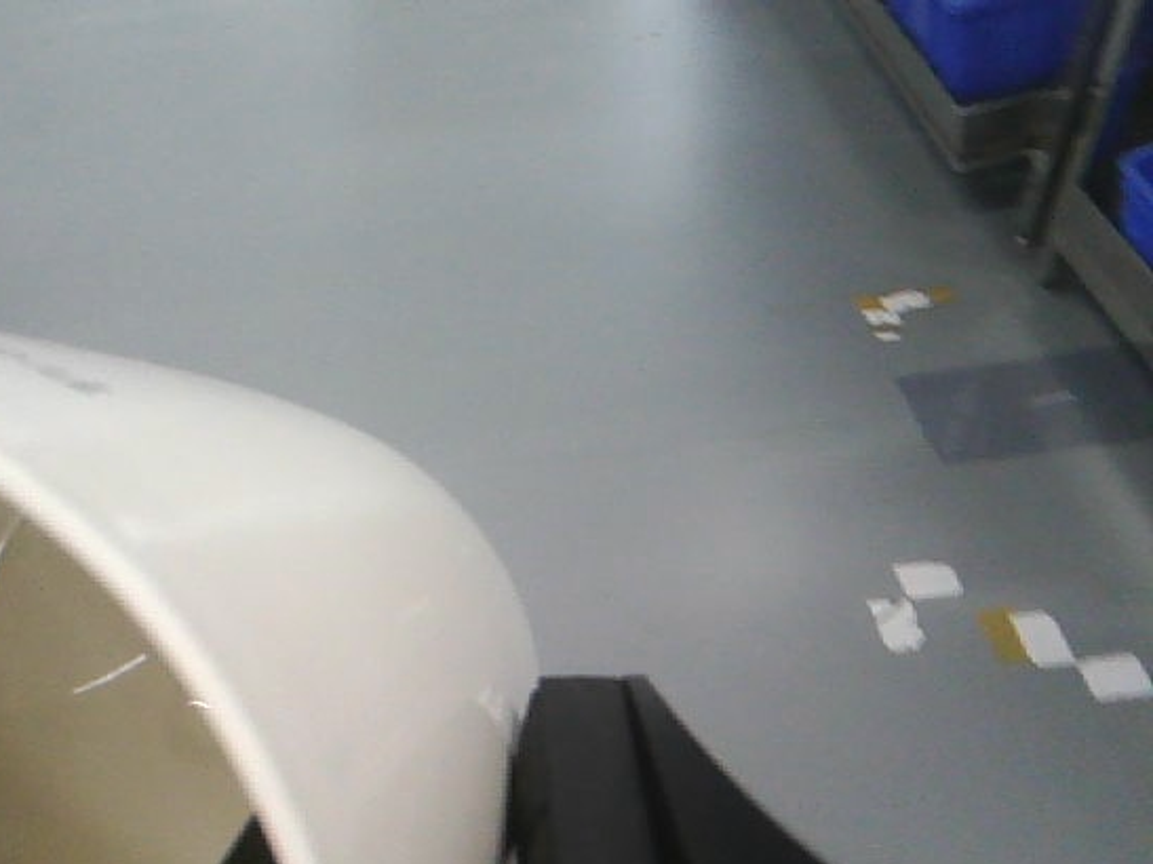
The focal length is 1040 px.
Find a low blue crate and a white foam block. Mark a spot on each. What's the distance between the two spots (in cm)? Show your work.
Low blue crate: at (1137, 167), depth: about 131.3 cm
White foam block: at (926, 580), depth: about 126.5 cm
Difference in the image plane: about 58.6 cm
Depth difference = 131.3 - 126.5 = 4.8 cm
Total distance = sqrt(difference in the image plane^2 + depth difference^2) = sqrt(58.6^2 + 4.8^2) = 58.8 cm
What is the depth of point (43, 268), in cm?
191.7
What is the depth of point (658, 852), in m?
0.095
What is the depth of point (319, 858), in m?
0.082
